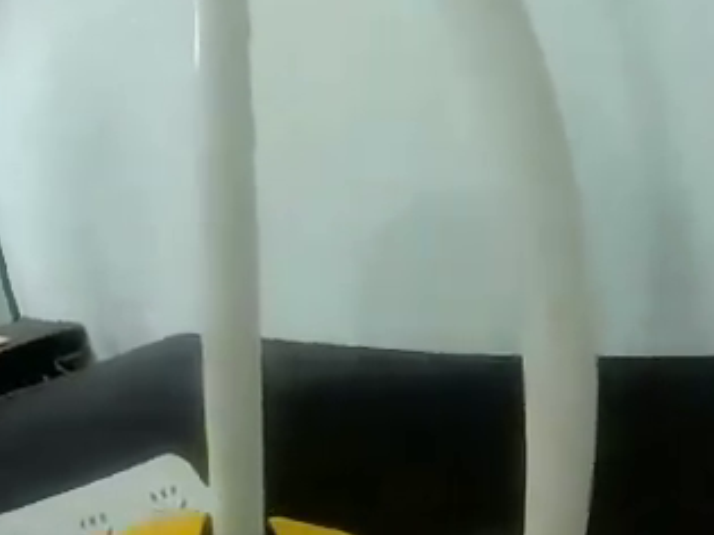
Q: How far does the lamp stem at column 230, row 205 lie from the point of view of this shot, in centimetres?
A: 7.0 centimetres
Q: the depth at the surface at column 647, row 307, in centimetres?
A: 34.1 centimetres
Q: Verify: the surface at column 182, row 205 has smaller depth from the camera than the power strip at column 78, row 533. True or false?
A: false
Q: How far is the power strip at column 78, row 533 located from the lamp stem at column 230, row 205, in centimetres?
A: 22.1 centimetres
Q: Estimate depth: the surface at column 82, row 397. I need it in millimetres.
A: 533 millimetres
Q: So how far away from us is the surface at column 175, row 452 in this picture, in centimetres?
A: 34.6 centimetres
